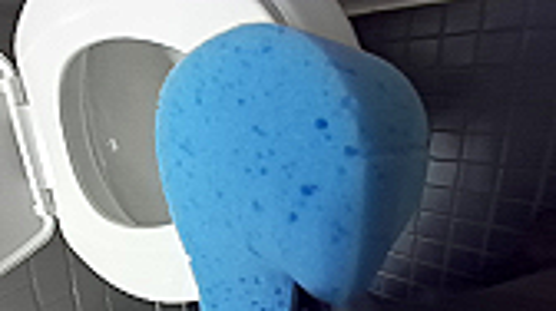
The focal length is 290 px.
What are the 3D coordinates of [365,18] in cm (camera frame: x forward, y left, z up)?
(54.2, -18.0, 26.4)

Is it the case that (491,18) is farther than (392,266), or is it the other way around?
(392,266)

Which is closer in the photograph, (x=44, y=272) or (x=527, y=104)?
(x=527, y=104)

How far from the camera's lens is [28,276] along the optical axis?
0.696 metres

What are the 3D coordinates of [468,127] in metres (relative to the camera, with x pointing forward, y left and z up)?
(0.487, -0.336, 0.052)

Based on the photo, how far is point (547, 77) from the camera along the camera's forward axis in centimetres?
42.2

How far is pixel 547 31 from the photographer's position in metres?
0.412

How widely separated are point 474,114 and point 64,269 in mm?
1000

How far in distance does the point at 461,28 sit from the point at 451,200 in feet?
0.961

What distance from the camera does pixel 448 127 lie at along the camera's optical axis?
1.650 feet

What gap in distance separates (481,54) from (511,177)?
20.4 centimetres

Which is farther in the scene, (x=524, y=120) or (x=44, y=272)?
(x=44, y=272)

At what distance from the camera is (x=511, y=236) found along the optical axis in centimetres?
47.8

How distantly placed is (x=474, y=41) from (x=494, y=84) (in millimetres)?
76

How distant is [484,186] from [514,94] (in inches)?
6.11

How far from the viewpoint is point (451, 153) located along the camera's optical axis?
51.0 cm

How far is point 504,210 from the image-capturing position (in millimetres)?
478

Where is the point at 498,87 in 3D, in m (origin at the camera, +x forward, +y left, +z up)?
(0.455, -0.362, 0.112)

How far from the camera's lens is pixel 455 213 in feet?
1.708

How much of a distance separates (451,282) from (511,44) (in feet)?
1.392

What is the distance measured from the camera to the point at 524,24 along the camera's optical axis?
424 mm
